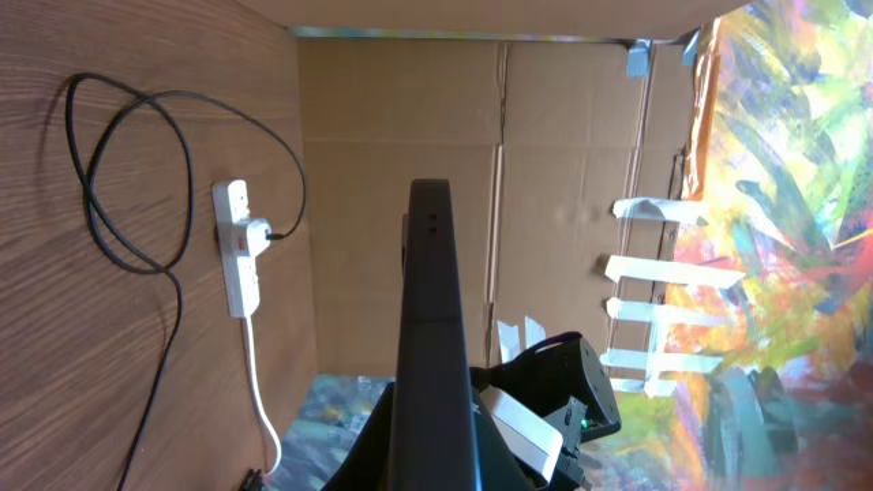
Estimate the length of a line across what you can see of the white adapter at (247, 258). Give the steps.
Real size ~ 20.6 cm
Endpoints: (237, 180), (254, 309)
Size in the image = sqrt((254 - 237)**2 + (309 - 180)**2) = 130 px
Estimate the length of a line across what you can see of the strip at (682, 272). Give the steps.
Real size ~ 34.1 cm
Endpoints: (606, 268), (742, 276)
Size in the image = sqrt((742 - 606)**2 + (276 - 268)**2) = 136 px
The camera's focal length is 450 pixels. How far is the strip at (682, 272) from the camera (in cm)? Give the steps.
Depth = focal length * real size / size in the image = 450 * 34.1 / 136 = 112.8 cm
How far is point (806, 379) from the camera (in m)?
1.149
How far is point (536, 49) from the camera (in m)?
0.926
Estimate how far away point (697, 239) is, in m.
1.044
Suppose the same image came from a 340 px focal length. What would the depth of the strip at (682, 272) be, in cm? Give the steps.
Depth = focal length * real size / size in the image = 340 * 34.1 / 136 = 85.2 cm
